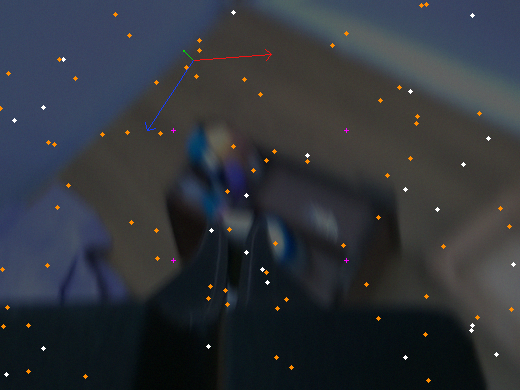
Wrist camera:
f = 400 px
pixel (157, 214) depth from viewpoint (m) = 0.529
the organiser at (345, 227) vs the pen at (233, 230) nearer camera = pen
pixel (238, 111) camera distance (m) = 0.559
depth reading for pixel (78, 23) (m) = 0.575
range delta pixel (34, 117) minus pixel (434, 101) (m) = 0.137
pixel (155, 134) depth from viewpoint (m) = 0.595
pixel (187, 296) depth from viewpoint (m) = 0.081
